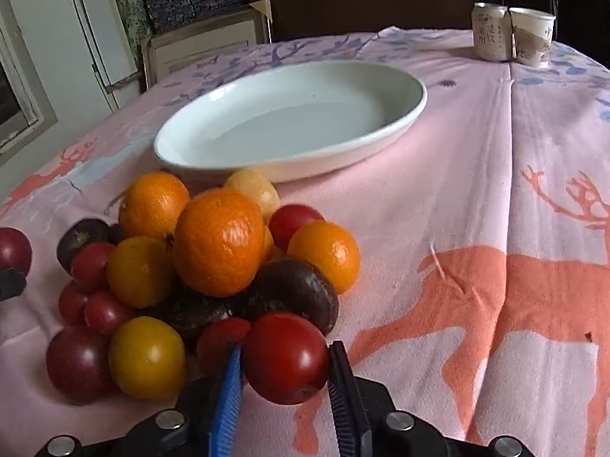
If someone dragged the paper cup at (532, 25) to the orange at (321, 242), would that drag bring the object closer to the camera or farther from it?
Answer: closer
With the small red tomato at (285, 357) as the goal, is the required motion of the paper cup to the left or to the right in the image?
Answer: left
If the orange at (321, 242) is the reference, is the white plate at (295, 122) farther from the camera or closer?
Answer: farther
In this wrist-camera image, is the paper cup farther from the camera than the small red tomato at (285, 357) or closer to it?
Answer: farther
